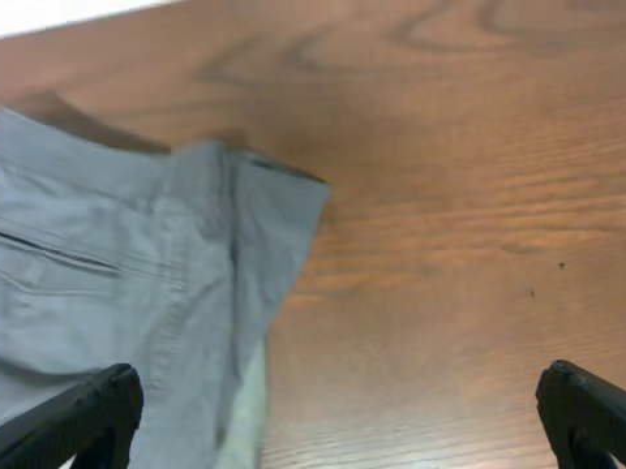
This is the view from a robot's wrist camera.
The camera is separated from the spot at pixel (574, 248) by 372 mm.
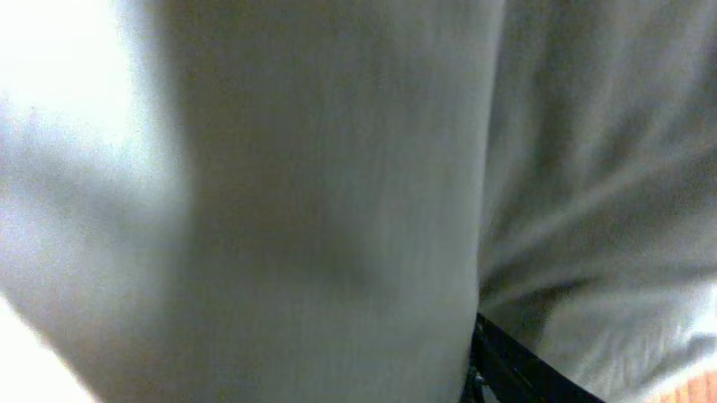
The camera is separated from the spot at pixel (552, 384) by 58 mm.
